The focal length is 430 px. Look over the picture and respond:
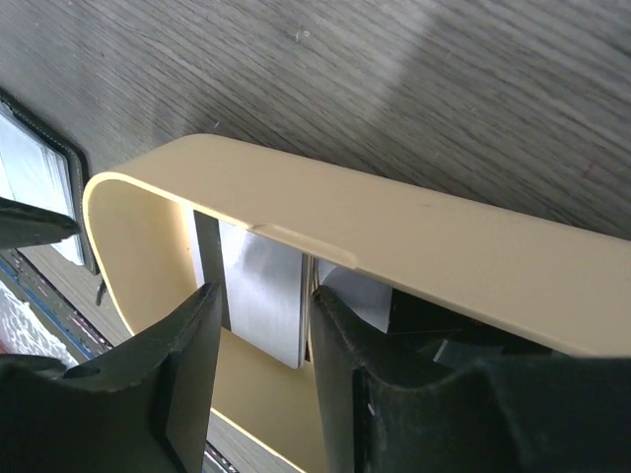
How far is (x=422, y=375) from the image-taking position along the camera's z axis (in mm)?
74

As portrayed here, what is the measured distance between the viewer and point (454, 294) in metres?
0.086

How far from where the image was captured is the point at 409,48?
10.1 cm

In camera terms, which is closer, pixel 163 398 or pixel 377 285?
pixel 163 398

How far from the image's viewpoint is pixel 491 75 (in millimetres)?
95

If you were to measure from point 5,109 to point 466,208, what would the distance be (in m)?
0.245

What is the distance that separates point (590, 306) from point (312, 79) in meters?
0.084

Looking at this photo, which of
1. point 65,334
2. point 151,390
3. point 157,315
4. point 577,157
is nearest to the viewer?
point 151,390

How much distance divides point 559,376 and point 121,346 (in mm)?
81

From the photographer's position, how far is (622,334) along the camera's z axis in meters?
0.080

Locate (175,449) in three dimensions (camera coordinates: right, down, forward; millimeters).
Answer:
(-26, 40, 77)

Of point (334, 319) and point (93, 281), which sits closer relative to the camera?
point (334, 319)

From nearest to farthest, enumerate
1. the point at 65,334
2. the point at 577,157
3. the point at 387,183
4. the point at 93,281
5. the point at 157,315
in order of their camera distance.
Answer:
the point at 577,157 → the point at 387,183 → the point at 157,315 → the point at 93,281 → the point at 65,334

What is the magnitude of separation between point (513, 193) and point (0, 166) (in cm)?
29.1

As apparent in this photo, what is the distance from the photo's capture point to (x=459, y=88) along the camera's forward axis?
100 mm

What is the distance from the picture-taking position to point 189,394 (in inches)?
3.59

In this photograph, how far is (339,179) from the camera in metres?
0.119

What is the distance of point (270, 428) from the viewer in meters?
0.164

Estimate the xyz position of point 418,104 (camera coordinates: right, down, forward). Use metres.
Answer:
(0.025, -0.032, 0.107)

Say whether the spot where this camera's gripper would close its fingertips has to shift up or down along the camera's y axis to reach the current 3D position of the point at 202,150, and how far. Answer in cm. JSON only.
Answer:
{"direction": "up", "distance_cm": 4.7}

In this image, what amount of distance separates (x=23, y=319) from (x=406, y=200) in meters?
0.546

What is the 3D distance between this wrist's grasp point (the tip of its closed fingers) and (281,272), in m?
0.010

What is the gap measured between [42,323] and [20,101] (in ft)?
1.008

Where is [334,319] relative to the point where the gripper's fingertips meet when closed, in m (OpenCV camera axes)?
(0.023, 0.001, -0.042)

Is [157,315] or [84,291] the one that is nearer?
[157,315]

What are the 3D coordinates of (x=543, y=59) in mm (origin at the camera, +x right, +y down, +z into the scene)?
(45, -35, 89)

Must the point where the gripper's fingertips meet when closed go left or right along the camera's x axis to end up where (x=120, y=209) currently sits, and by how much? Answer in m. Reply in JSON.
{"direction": "left", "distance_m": 0.051}
